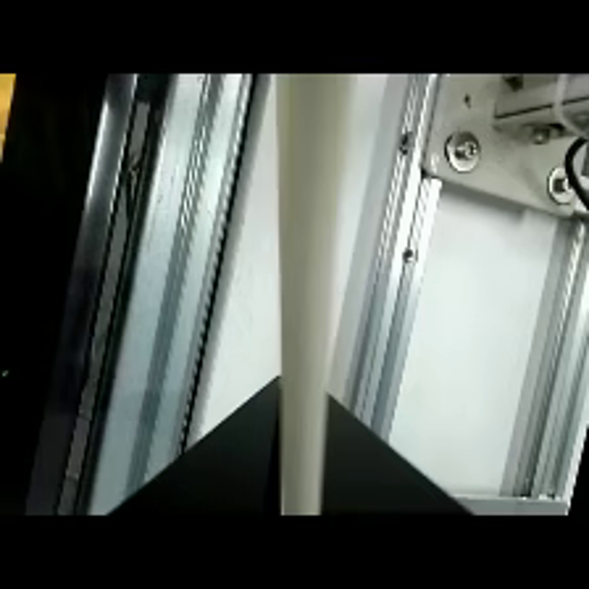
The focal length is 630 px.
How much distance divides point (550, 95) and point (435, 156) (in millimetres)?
58

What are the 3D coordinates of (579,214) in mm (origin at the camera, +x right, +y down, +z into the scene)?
(176, -52, 364)

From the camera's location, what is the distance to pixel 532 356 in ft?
1.219

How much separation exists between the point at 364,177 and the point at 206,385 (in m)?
0.125

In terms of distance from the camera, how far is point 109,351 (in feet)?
0.872

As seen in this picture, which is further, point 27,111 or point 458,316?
point 458,316

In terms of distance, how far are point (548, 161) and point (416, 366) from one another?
0.437ft

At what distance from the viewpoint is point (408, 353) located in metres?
0.335

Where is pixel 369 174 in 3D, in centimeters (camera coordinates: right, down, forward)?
(4.6, -6.3, 30.8)

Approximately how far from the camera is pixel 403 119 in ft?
1.018

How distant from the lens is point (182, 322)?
0.276 metres

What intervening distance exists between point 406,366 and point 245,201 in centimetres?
12.6

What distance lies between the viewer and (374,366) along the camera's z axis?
32.5 cm

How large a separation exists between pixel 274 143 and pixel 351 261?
6.9 cm

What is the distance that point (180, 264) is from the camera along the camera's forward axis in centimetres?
27.2

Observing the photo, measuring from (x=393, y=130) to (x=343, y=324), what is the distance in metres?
0.099

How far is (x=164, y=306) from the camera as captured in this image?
0.891ft

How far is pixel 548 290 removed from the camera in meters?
0.369

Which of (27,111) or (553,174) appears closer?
(27,111)

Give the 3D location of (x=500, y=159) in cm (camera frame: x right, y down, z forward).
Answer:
(11.8, -7.6, 32.9)
